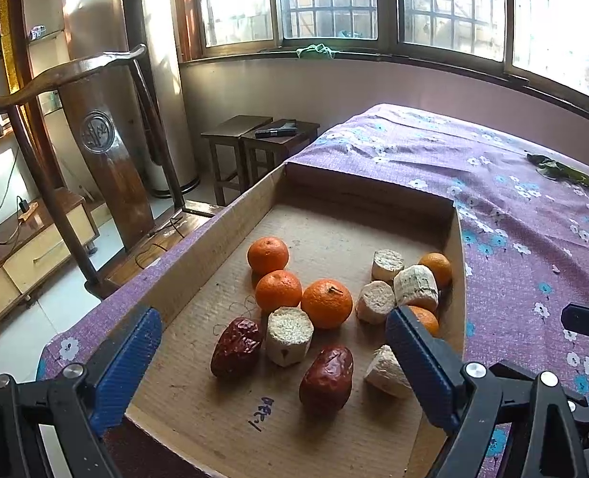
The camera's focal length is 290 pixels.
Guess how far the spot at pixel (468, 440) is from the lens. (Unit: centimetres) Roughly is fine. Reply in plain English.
The camera is separated from the spot at pixel (468, 440) by 5 centimetres.
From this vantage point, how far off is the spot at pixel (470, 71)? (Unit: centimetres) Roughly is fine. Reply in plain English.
In camera coordinates, the spot at pixel (470, 71) has a depth of 98 centimetres.
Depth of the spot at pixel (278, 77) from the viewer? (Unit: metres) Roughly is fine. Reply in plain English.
The distance from the camera to the spot at pixel (278, 77) is 1.44 metres.
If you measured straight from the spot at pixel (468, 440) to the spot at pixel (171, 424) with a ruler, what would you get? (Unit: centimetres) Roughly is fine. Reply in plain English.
The actual distance between the spot at pixel (468, 440) and the spot at pixel (171, 424) is close to 17 centimetres.
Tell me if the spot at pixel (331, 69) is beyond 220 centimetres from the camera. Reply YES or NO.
NO
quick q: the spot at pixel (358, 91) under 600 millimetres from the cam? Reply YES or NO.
NO
